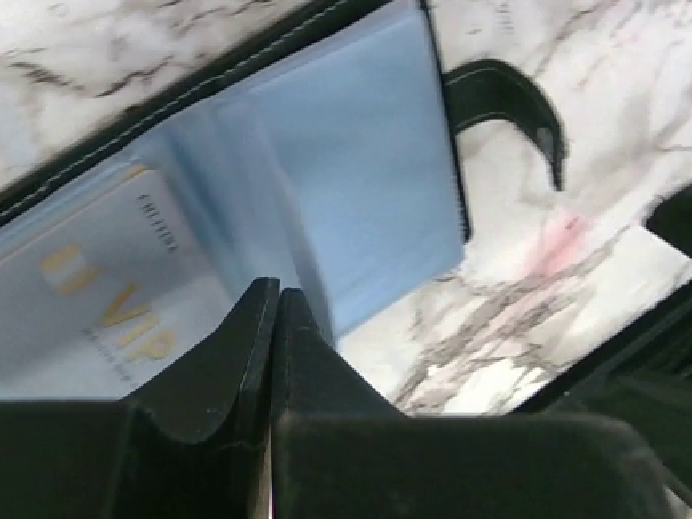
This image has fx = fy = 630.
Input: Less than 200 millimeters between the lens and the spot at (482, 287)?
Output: Nope.
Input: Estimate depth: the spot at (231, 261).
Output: Close to 159 millimeters.
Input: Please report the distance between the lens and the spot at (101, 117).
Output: Depth: 128 millimeters.
